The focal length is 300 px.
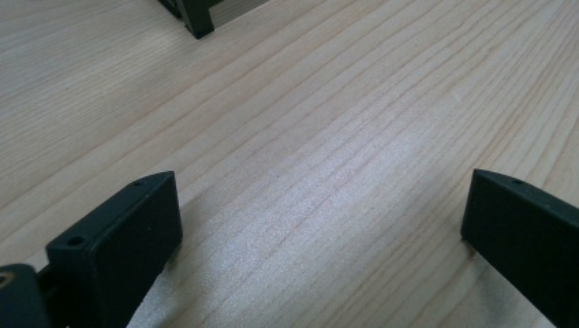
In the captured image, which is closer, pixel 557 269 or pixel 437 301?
pixel 557 269

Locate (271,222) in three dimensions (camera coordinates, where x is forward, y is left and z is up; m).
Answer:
(0.130, 0.008, -0.025)

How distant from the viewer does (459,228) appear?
127 millimetres

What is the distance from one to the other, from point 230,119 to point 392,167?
85 millimetres

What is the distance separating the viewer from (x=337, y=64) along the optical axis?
171 millimetres

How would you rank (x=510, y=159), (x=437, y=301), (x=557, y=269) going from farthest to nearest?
(x=510, y=159)
(x=437, y=301)
(x=557, y=269)

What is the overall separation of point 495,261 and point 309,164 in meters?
0.081

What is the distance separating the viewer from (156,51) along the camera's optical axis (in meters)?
0.179

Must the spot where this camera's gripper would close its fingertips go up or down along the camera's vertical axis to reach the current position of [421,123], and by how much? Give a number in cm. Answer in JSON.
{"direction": "up", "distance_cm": 2.8}

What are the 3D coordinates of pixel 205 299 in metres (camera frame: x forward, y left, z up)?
(0.116, 0.033, -0.053)

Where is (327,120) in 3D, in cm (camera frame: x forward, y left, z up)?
(15.4, -1.9, 2.2)

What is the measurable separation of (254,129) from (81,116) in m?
0.094

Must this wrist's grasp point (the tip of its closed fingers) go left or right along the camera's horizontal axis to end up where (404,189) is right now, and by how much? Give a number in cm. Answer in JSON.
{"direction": "right", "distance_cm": 4.3}

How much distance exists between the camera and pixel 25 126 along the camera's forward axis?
156 millimetres

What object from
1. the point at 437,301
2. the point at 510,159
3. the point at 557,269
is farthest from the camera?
the point at 510,159

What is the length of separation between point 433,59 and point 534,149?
2.78 inches

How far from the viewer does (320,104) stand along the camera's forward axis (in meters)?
0.158

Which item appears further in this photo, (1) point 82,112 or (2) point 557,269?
(1) point 82,112

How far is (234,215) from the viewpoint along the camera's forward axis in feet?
0.432

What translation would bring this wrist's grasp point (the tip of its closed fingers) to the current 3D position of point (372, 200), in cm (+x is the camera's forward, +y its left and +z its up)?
(2.0, -2.8, -0.9)

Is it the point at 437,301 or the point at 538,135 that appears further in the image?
the point at 538,135

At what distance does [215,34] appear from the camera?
7.26 inches

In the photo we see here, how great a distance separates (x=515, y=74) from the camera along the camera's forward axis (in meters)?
0.166

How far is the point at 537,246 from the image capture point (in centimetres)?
7.2

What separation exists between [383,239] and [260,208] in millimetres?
55

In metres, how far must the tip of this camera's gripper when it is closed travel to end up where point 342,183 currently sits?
0.028

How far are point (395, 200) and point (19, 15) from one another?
26.3 cm
